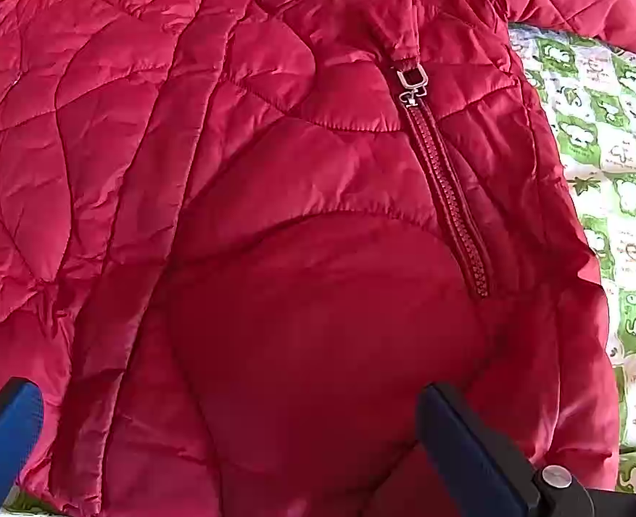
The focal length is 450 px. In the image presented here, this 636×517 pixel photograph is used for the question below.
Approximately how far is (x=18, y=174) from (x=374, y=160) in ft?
0.737

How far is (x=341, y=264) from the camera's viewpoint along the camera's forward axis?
20.2cm

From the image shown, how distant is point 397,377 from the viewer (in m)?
0.169

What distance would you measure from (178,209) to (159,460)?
132mm

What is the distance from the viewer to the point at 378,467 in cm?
15.1

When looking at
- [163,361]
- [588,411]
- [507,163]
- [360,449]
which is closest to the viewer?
[588,411]

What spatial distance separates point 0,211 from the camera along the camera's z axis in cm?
23.1

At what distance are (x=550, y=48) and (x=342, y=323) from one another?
32.0 cm

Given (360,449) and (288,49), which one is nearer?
(360,449)

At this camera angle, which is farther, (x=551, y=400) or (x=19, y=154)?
(x=19, y=154)

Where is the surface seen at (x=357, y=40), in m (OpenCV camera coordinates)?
(0.033, -0.151, 0.288)

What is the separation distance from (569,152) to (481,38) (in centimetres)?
9.8

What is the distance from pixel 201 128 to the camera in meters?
0.255

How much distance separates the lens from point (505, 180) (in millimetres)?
227

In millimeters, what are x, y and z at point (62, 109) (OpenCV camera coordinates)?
(-175, -106, 264)

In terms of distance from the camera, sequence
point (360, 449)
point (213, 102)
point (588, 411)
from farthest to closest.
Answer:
point (213, 102) > point (360, 449) > point (588, 411)

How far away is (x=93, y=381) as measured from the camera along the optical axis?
0.192 m

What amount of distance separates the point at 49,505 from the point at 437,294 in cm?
22.4

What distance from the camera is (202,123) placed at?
25.7 centimetres

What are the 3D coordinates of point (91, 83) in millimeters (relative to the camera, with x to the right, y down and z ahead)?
(-157, -127, 273)

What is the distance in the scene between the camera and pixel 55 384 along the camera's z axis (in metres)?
0.193

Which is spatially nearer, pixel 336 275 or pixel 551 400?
pixel 551 400

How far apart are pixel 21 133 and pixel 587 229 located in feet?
1.247
